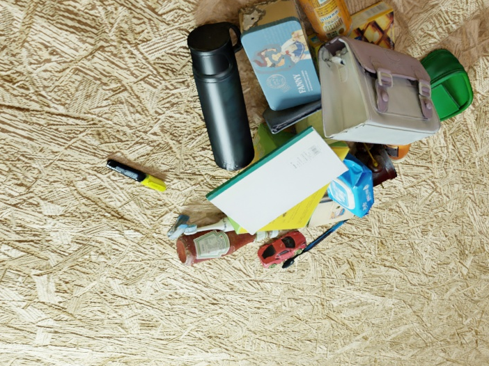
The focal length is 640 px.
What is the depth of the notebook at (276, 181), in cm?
106.7
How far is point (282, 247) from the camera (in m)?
1.313
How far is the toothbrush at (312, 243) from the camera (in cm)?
141.0
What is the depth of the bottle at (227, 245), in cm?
121.7
